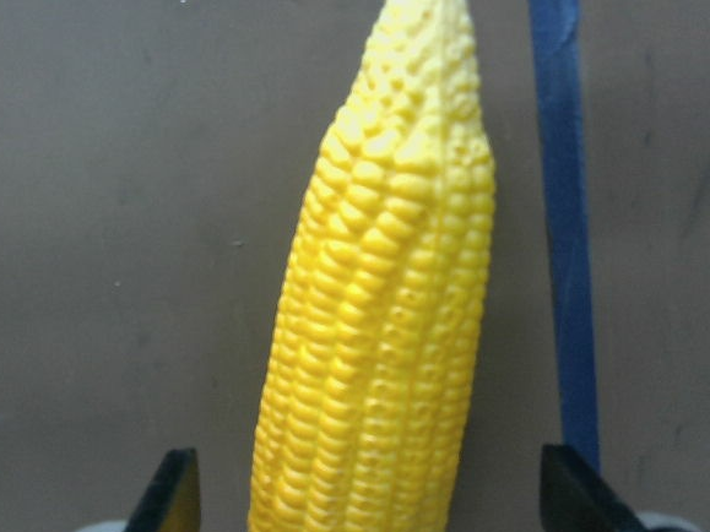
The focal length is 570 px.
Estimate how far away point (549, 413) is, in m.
0.161
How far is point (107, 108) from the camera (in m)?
0.150
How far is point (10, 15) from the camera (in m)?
0.146
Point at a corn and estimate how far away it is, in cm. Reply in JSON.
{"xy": [364, 402], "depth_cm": 11.6}
